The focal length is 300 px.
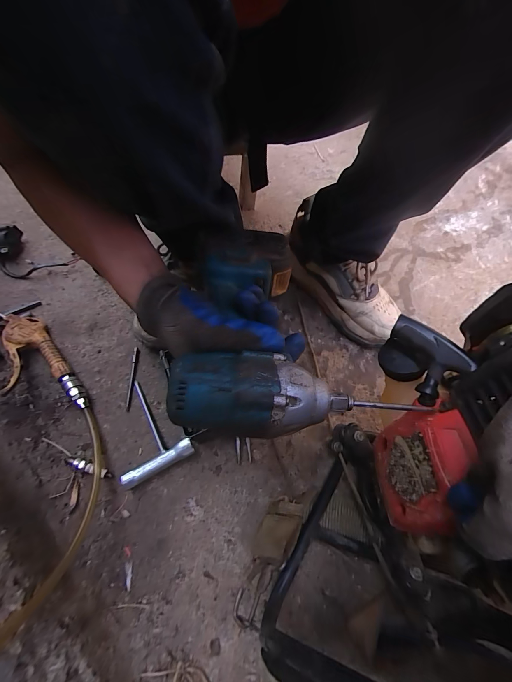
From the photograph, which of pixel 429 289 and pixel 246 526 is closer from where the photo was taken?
pixel 246 526

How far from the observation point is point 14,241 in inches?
20.54

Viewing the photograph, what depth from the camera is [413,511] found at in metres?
0.26

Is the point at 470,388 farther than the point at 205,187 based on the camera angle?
No

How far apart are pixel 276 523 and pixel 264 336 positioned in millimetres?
232

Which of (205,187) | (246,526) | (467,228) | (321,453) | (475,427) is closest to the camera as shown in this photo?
(475,427)

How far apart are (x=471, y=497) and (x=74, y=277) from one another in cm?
61.7

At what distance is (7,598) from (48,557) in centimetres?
5.5

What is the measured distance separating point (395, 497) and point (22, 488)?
1.319ft

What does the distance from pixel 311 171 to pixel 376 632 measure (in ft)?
2.94

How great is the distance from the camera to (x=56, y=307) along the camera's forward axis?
0.50 m

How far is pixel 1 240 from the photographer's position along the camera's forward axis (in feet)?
1.67

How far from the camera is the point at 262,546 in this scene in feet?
1.07

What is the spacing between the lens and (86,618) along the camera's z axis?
0.919ft

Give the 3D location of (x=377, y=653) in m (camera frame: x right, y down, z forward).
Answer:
(0.119, 0.306, 0.292)

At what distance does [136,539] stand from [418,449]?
0.33 m

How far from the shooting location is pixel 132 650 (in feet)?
0.95

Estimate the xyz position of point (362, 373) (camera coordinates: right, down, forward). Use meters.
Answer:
(0.178, 0.055, 0.498)

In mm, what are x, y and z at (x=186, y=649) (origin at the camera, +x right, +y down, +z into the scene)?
(-71, 313, 302)

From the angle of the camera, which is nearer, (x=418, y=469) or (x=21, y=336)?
(x=418, y=469)

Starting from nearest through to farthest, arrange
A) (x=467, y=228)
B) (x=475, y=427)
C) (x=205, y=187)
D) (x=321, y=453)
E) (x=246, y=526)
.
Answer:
(x=475, y=427) → (x=205, y=187) → (x=246, y=526) → (x=321, y=453) → (x=467, y=228)

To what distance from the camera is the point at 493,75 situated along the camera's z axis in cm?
23.0

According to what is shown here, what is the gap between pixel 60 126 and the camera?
234mm
